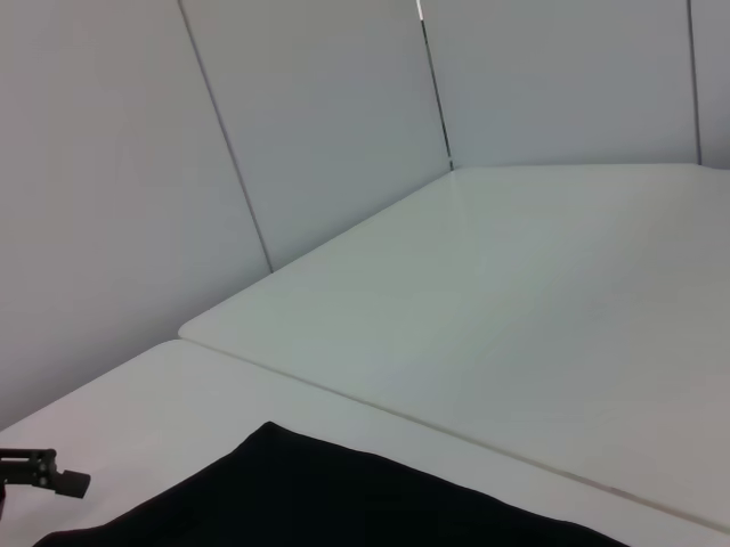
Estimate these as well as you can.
(1) Could you figure out which of the shirt at x=342, y=500 and the spot at pixel x=127, y=480 is farther away?
Solution: the spot at pixel x=127, y=480
(2) Could you figure out which of the spot at pixel x=561, y=431 and the spot at pixel x=578, y=231 is farther away?
Solution: the spot at pixel x=578, y=231
(3) Could you figure out which of the spot at pixel x=548, y=34 and the spot at pixel x=154, y=65 is farther away?
Solution: the spot at pixel x=548, y=34
(4) Give an estimate of the distance between the spot at pixel x=127, y=480 and the shirt at x=342, y=500.
Solution: 209 millimetres
